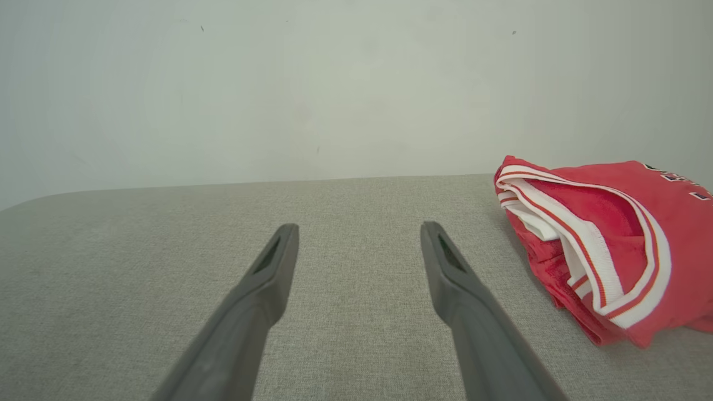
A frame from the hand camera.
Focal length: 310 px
Depth of point (196, 125) from the viewer? Tell me briefly.
666 millimeters.
Let me know the depth of point (537, 141). Tell me briefly.
Somewhere near 631 millimeters.
Say the depth of point (179, 53). Tell me briefly.
Approximately 612 millimeters.
Estimate depth: point (323, 351). Tell me briefly.
209 millimeters or so.
